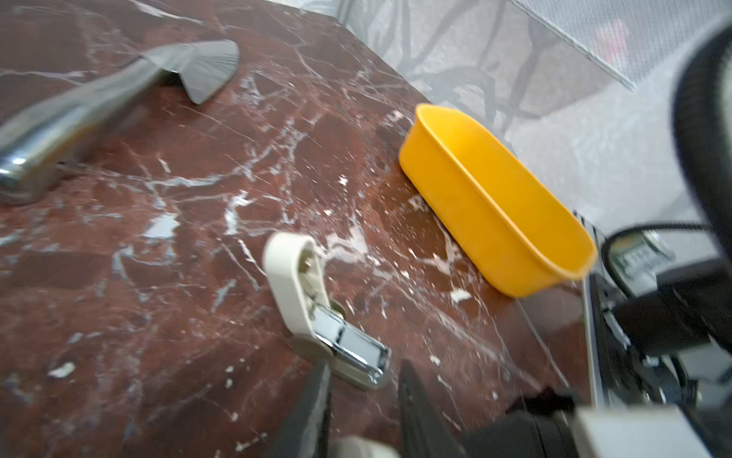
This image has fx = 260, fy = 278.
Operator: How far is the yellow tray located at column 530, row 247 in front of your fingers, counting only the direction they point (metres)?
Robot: 0.129 metres
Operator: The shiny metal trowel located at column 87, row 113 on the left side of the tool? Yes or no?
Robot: yes
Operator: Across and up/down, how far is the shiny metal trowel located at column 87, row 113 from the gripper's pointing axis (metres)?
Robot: left by 0.165 metres, up by 0.076 metres
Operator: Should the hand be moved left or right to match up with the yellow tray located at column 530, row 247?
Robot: right
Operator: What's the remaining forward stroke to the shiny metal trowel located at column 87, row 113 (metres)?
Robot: 0.108 metres
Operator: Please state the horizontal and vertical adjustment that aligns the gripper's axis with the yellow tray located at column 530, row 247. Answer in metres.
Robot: right by 0.146 metres, down by 0.026 metres
